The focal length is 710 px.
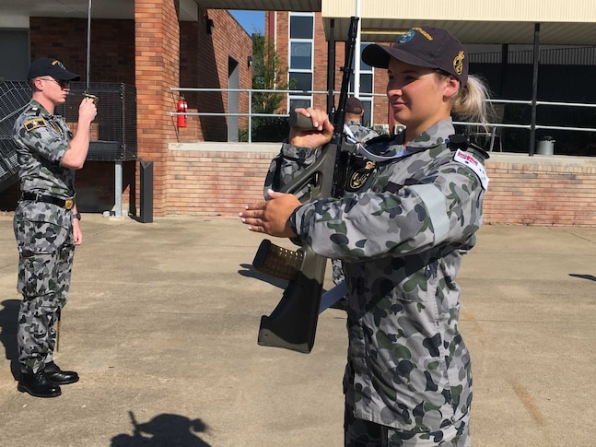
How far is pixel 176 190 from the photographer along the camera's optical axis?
42.7 ft

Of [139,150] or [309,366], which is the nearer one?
[309,366]

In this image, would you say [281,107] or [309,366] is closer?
[309,366]

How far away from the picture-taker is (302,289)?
1.99 meters

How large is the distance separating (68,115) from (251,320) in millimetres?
8022

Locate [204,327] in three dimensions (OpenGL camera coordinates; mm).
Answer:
(-727, -806, -5511)

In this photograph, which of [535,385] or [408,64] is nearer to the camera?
[408,64]

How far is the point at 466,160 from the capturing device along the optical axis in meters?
1.85

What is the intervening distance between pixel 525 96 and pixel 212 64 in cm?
782

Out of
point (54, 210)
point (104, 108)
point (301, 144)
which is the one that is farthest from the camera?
point (104, 108)

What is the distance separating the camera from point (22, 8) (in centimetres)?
1400

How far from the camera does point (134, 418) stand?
373 cm

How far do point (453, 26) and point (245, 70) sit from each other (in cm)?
955

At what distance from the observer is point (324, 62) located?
25.7 metres

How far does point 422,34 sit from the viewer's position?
1928mm

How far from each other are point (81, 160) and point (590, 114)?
14.1m

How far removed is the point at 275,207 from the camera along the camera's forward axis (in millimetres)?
1773

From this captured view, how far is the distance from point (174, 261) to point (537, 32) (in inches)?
328

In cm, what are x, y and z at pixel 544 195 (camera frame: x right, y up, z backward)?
(438, 49, -1255)

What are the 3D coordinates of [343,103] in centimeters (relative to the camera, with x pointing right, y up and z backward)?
(15, 39, -231)

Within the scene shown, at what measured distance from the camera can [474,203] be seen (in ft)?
6.01

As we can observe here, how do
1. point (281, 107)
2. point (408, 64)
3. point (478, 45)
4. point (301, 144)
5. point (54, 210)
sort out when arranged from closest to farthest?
point (408, 64) < point (301, 144) < point (54, 210) < point (478, 45) < point (281, 107)

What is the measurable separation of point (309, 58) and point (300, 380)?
23143 millimetres
